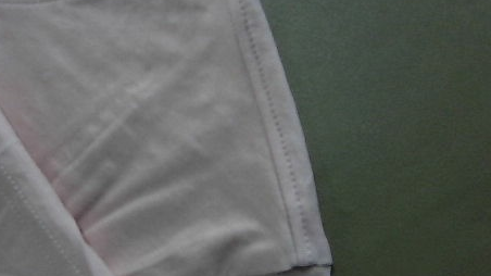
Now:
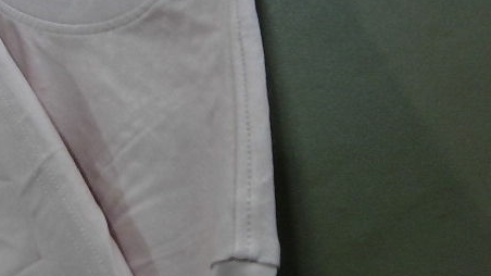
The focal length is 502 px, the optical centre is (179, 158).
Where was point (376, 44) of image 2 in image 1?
[386, 11]
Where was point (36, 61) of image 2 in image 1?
out of view
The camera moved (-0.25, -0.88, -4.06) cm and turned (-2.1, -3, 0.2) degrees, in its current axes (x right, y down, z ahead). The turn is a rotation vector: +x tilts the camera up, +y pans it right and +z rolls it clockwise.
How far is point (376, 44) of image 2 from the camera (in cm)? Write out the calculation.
Same point in image 1: (386, 11)
Lens distortion: small
Corrected for the turn = (386, 11) rotated by (2.1, 3, -0.2) degrees = (420, -14)
Parallax in y = -14 − 44 = -58 px
Pixels from centre = -14 − 158 = -172 px
Depth = (focal length × move down − pixels from centre × move ahead) ÷ parallax = (502 × (-0.88) − (-172) × (-4.06)) ÷ (-58) = (-441.76 − 698.32) ÷ (-58) = -1140.08 ÷ (-58) = 19.7 cm
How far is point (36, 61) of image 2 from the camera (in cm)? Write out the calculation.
Same point in image 1: out of view, so can't triangulate
Estimated depth ≈ 23.6 cm
